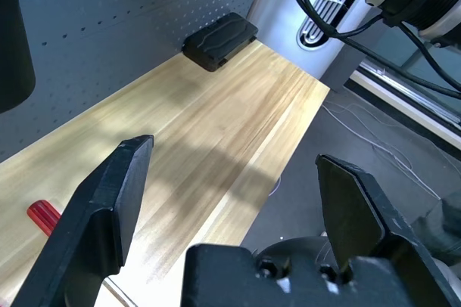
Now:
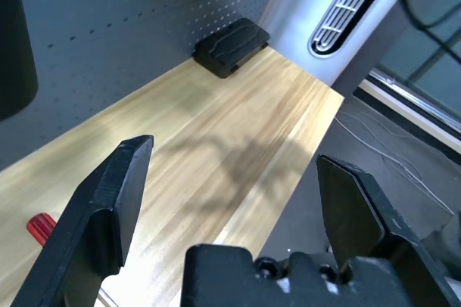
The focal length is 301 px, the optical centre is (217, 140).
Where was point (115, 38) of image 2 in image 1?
[105, 35]
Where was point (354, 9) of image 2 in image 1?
[341, 2]
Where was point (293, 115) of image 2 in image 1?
[279, 106]
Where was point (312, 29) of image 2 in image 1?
[300, 22]
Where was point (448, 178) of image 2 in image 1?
[436, 166]
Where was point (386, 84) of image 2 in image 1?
[376, 75]
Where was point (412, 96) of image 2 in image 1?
[403, 87]
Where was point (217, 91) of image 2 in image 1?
[206, 84]
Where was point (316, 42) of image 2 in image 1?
[305, 35]
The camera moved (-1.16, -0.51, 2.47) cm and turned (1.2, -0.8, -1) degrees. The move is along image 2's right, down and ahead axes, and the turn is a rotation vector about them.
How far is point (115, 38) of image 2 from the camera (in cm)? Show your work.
Same point in image 1: (105, 35)
Lens distortion: small
With the camera's turn undone = (105, 35) rotated by (-1.2, 0.8, 1) degrees = (112, 41)
Disparity in x = 112 − 115 = -3 px, too small to triangulate
Depth by eye ≈ 34.0 cm
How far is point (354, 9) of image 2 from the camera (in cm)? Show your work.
Same point in image 1: (341, 2)
Lens distortion: small
With the camera's turn undone = (341, 2) rotated by (-1.2, 0.8, 1) degrees = (347, 11)
Disparity in x = 347 − 354 = -7 px, too small to triangulate
Depth by eye ≈ 86.5 cm
